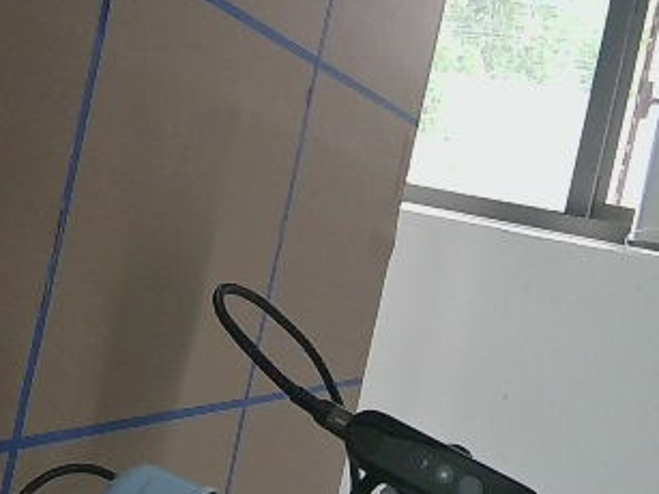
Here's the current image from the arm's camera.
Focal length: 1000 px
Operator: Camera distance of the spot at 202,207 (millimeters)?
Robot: 920 millimeters or so.
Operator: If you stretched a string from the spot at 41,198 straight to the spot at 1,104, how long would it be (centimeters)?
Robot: Approximately 8.3 centimeters.
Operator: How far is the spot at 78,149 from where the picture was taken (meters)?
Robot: About 0.753 meters.
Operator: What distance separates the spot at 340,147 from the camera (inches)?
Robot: It's 45.0 inches away.
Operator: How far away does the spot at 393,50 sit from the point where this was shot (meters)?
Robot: 1.222 meters, roughly.
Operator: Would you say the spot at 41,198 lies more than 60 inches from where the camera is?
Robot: No.
